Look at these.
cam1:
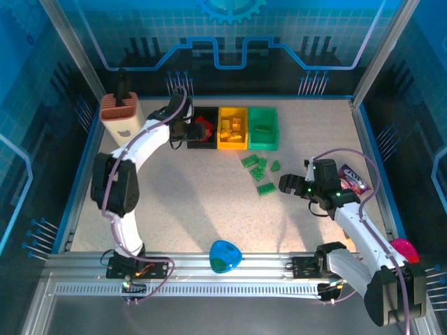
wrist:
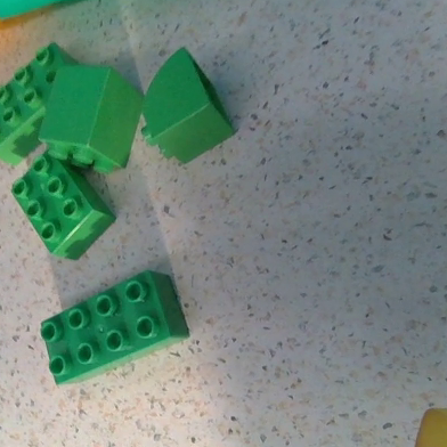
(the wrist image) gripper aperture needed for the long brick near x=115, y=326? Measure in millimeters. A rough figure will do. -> 32
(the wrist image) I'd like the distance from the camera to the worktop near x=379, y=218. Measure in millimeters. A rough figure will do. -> 177
